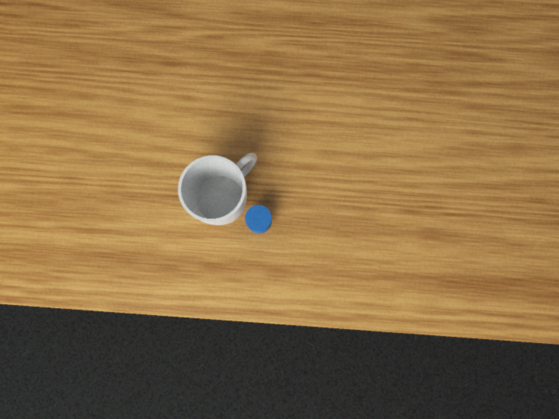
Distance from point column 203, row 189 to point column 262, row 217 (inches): 4.4 inches
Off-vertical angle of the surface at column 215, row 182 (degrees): 90 degrees
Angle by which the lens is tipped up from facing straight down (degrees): 8 degrees
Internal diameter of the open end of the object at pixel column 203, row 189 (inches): 3.3 inches
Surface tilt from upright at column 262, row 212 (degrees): 90 degrees
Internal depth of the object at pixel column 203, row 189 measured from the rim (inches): 3.4 inches
